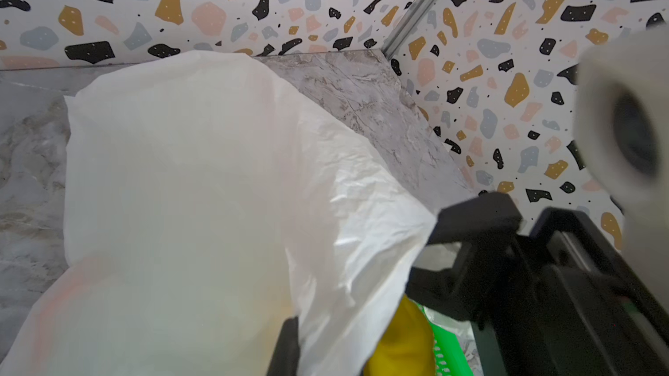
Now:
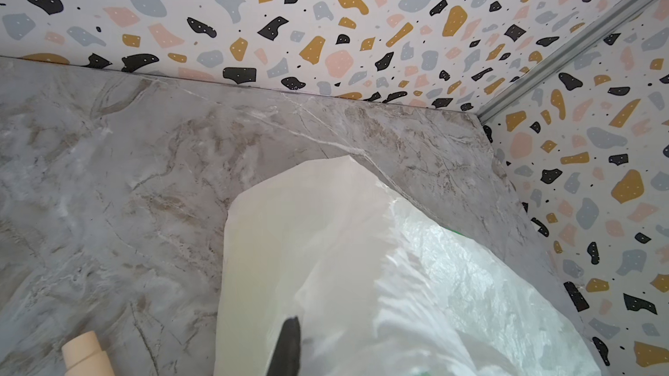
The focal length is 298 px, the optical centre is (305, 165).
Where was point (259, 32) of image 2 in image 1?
out of view
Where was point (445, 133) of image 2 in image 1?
[349, 74]
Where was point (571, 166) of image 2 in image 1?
[469, 82]
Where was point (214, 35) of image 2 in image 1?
[28, 8]
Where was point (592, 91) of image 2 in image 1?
[475, 3]
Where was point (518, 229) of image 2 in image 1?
[430, 153]
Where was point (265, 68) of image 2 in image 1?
[119, 39]
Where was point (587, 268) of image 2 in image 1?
[495, 173]
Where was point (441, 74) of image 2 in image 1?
[331, 12]
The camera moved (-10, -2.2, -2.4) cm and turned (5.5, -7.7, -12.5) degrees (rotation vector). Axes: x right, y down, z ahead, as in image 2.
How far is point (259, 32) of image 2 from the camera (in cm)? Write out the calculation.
In image 1: out of view, so can't triangulate
Depth by eye: about 42.8 cm
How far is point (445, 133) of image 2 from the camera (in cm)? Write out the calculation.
In image 1: (349, 74)
Lens distortion: small
With the camera's turn undone = (349, 74) rotated by (-5.5, 7.7, 12.5) degrees = (405, 118)
Shift in x = 405 - 445 = -40 px
Pixels from centre = 405 - 305 = 100 px
Depth = (focal length * move right - pixels from centre * move ahead) / shift = (298 * (-10) - 100 * (-2.4)) / (-40) = (-2980 - (-240)) / (-40) = -2740 / (-40) = 68.5 cm
